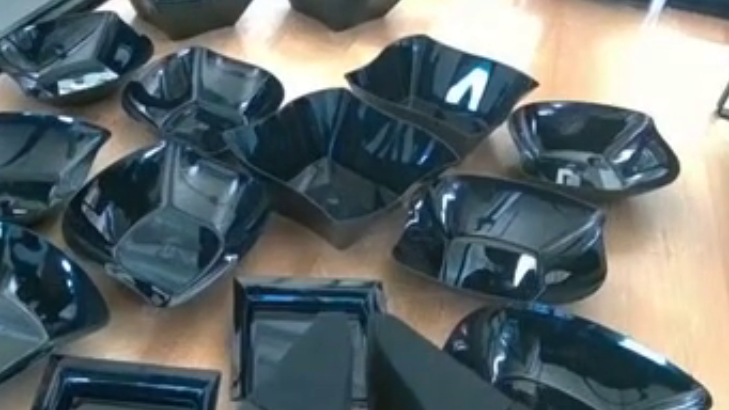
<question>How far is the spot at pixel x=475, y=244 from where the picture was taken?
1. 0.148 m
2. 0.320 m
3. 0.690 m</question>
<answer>2. 0.320 m</answer>
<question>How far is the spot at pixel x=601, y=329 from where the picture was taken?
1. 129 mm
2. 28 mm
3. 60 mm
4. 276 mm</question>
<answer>4. 276 mm</answer>
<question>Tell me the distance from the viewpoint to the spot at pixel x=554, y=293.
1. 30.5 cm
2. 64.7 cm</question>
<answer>1. 30.5 cm</answer>
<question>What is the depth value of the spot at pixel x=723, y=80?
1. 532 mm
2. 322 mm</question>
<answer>1. 532 mm</answer>
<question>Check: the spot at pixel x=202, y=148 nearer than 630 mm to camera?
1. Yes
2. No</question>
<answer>1. Yes</answer>
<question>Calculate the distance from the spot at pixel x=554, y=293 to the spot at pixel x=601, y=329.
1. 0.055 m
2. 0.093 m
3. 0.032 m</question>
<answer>3. 0.032 m</answer>
